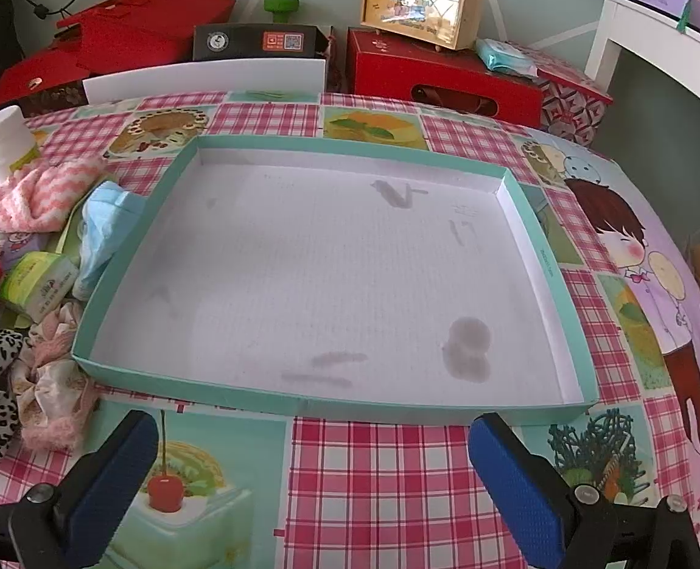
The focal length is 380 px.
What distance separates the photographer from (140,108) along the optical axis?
1.312 ft

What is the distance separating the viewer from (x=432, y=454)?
0.176 m

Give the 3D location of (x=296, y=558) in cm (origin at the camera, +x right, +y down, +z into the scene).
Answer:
(-2.1, 12.2, 13.3)

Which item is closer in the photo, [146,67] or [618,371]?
[618,371]

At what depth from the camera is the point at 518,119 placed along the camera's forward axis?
55.1 centimetres

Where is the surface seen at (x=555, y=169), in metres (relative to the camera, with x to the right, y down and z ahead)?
(0.258, -0.144, 0.401)

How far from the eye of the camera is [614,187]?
1.286ft

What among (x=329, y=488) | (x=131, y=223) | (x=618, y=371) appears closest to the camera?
(x=329, y=488)

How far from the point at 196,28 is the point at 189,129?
206 millimetres

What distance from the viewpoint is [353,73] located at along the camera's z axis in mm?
522

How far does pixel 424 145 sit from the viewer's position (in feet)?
1.255

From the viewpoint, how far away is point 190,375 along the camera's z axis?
0.614 feet

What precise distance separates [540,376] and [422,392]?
0.083 metres

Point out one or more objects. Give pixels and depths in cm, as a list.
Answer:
- tray (528, 219): 27.9 cm

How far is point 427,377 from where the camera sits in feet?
0.663

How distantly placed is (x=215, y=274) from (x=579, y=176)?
432 millimetres

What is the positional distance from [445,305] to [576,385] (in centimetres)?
10.1

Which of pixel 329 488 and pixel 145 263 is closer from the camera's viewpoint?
pixel 329 488
